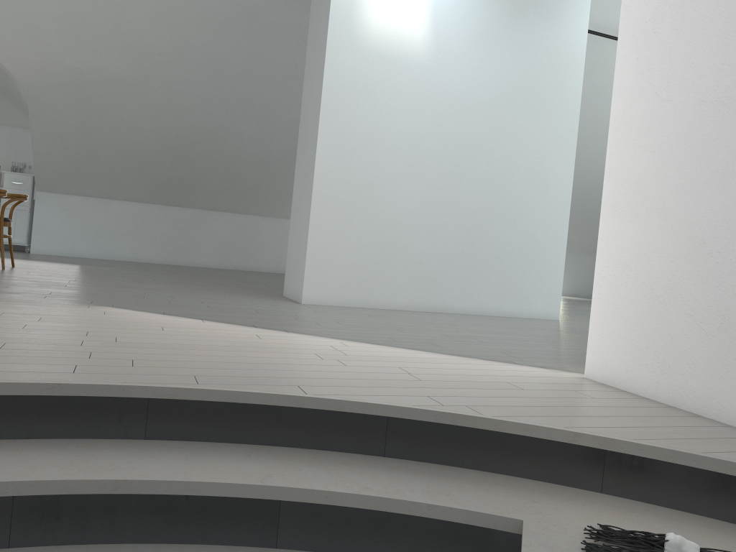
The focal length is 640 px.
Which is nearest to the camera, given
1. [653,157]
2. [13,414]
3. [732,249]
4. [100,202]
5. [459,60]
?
[13,414]

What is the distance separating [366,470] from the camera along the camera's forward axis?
196 centimetres

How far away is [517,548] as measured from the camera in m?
1.69

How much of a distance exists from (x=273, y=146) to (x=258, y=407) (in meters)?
7.39

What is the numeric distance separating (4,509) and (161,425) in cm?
51

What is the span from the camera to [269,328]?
12.2 ft

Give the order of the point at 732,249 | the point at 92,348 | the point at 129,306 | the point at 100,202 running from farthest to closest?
the point at 100,202, the point at 129,306, the point at 92,348, the point at 732,249

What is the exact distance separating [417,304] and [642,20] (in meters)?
3.39

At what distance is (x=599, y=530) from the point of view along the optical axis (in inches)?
63.3

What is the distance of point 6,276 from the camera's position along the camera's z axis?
5.34m

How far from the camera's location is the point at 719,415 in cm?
234

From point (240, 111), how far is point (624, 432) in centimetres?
736

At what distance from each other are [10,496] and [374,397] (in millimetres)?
1095

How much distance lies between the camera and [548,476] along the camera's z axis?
201 cm

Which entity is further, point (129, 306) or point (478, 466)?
point (129, 306)

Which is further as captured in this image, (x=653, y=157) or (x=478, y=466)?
(x=653, y=157)

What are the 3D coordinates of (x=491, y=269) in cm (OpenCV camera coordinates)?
(118, 12, 608)

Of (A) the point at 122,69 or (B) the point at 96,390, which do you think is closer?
(B) the point at 96,390

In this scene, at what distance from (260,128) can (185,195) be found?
1808 millimetres

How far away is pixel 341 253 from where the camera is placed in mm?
5542

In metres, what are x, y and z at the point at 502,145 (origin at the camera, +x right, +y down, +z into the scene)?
(1.28, -1.06, 6.06)

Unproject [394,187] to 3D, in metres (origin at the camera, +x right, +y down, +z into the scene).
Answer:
(0.24, -0.62, 5.69)

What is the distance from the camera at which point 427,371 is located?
9.11ft
